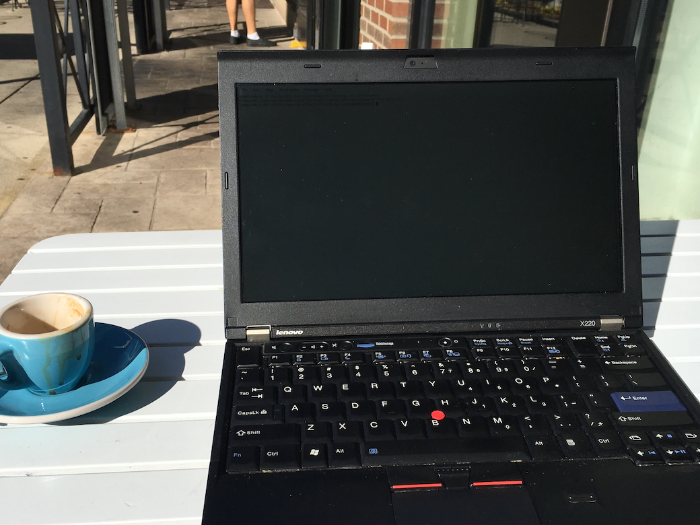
the shift key seen at (x=265, y=435) tip-to-tip length:
4.4cm
Euclidean the laptop lid seen at (x=429, y=189)–the keyboard key seen at (x=447, y=450):
19.7cm
the laptop keyboard seen at (x=454, y=402) major axis length:
29.1cm
camera-to-keyboard key seen at (x=447, y=450) distance:
53.0cm
longer object the laptop lid seen at (x=429, y=189) vs the keyboard key seen at (x=447, y=450):
the laptop lid
nearest pick (the laptop lid seen at (x=429, y=189), the shift key seen at (x=265, y=435)):
the shift key
